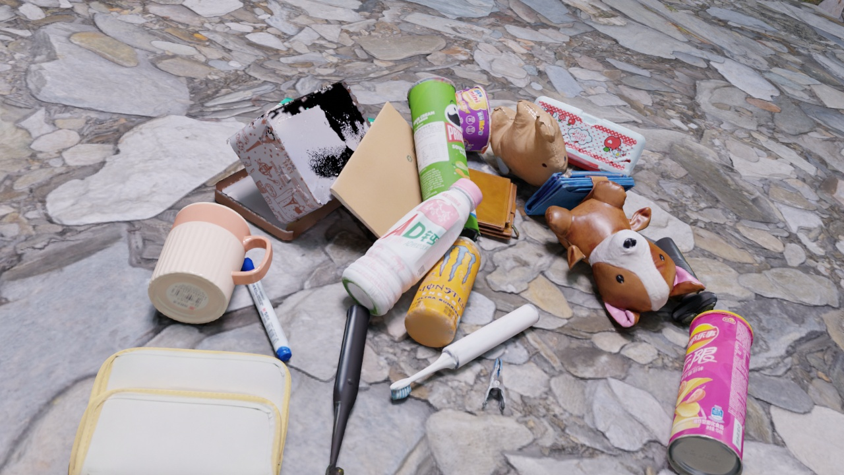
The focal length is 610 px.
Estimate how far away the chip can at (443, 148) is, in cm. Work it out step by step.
Edge pixels: (435, 77), (462, 235)
Real span across the view ≈ 21.9 cm
Span in the image = √((462 - 435)² + (235 - 77)²) = 160 px
Distance from the camera = focal length · real span / span in the image = 610 · 21.9 / 160 = 83.5 cm
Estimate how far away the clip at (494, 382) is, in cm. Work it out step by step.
Edge pixels: (495, 359), (485, 406)
Real span across the view ≈ 5.2 cm
Span in the image = √((495 - 485)² + (406 - 359)²) = 48 px
Distance from the camera = focal length · real span / span in the image = 610 · 5.2 / 48 = 66.1 cm
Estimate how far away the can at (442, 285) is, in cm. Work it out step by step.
Edge pixels: (463, 236), (423, 345)
Real span across the view ≈ 13.6 cm
Span in the image = √((463 - 423)² + (345 - 236)²) = 116 px
Distance from the camera = focal length · real span / span in the image = 610 · 13.6 / 116 = 71.5 cm
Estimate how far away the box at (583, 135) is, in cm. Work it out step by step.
Edge pixels: (534, 102), (644, 146)
Real span across the view ≈ 20.6 cm
Span in the image = √((644 - 534)² + (146 - 102)²) = 118 px
Distance from the camera = focal length · real span / span in the image = 610 · 20.6 / 118 = 106.5 cm
